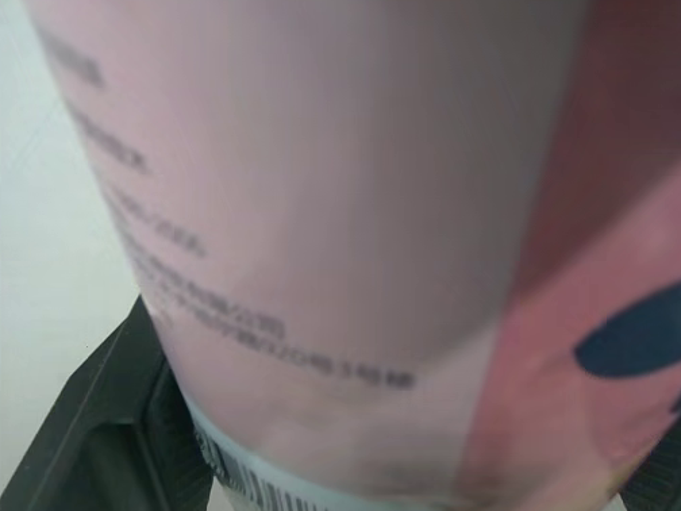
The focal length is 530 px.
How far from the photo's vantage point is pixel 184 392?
6.2cm

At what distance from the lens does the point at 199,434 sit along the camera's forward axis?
0.215 ft

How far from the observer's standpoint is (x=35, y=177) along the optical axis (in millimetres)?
124

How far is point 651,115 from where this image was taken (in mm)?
35

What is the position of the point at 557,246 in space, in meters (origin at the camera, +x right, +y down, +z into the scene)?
(0.016, -0.001, 0.040)

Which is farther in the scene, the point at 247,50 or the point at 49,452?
the point at 49,452

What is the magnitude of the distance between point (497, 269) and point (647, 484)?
0.153ft

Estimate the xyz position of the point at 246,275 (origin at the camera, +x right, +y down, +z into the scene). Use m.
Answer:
(-0.008, 0.002, 0.045)

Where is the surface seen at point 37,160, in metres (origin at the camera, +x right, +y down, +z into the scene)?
(-0.072, -0.023, 0.126)

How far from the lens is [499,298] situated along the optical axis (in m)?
0.042

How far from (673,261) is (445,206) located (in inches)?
0.84

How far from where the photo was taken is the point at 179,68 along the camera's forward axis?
37 millimetres

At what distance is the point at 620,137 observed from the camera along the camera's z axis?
0.116 feet

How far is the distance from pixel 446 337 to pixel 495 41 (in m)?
0.024

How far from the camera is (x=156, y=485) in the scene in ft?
0.209

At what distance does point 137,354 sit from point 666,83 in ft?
0.198

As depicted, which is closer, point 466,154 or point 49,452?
point 466,154

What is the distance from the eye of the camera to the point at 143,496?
6.3 centimetres

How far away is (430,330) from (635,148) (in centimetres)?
2.1

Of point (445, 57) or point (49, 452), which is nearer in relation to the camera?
point (445, 57)
